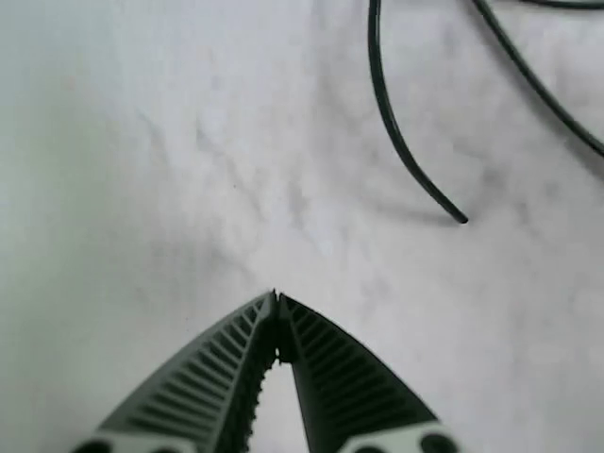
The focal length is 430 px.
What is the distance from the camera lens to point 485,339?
0.17 m

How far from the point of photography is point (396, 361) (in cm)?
18.0

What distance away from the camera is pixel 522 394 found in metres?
0.17

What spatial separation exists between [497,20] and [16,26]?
0.22 meters

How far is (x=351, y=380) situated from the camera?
0.309 ft

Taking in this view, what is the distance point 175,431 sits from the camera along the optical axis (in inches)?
3.15

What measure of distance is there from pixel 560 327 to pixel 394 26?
0.455 ft

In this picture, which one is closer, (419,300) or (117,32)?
(419,300)

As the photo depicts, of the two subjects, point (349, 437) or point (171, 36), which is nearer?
point (349, 437)

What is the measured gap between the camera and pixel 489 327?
0.569 ft

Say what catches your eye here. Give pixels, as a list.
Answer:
- thin black wire [396,142]

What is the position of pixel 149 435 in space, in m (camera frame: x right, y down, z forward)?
(-0.028, 0.038, 0.077)

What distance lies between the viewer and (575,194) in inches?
6.59

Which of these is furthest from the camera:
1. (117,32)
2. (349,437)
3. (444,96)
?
(117,32)

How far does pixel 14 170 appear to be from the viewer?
0.21m

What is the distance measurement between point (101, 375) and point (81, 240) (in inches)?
2.54

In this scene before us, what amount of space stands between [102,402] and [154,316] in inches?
1.95

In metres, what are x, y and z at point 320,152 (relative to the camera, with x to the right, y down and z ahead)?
(0.008, -0.032, 0.184)
